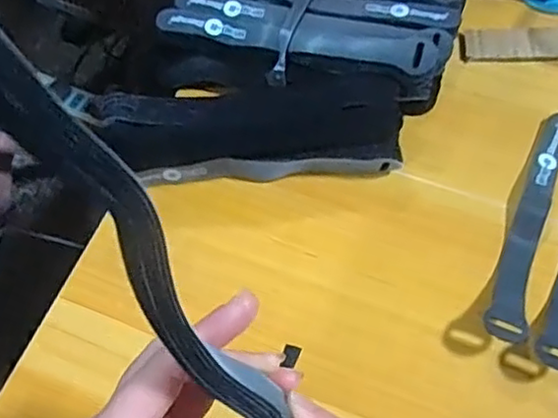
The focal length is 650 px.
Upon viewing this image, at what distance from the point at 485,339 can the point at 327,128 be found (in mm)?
177

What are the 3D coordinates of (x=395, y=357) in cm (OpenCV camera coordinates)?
(7.2, 9.3, 39.8)

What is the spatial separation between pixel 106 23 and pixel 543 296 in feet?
3.532

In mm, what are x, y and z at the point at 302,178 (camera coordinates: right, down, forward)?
(16, -20, 466)

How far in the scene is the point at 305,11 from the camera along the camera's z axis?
0.514 meters

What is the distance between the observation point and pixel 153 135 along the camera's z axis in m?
0.455

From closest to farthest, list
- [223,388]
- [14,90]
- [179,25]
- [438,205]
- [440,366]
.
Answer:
[14,90] → [223,388] → [440,366] → [438,205] → [179,25]

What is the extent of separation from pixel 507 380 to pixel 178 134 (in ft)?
0.880

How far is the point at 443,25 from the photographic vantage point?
19.68 inches

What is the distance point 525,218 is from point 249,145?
194mm

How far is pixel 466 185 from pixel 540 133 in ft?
0.244

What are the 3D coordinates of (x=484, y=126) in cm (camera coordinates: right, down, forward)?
(15.3, -6.0, 50.6)

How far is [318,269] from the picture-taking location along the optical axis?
1.420ft

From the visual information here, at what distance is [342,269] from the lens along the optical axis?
432 mm

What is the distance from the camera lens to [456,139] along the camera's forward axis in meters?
0.499

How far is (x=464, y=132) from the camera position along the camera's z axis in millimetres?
503

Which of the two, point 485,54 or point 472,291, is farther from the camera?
point 485,54

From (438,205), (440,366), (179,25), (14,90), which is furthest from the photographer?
(179,25)

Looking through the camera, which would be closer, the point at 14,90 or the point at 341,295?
the point at 14,90

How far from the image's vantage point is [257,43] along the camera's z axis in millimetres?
503

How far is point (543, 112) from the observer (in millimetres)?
512

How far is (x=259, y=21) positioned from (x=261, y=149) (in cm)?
11.1

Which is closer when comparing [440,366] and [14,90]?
[14,90]
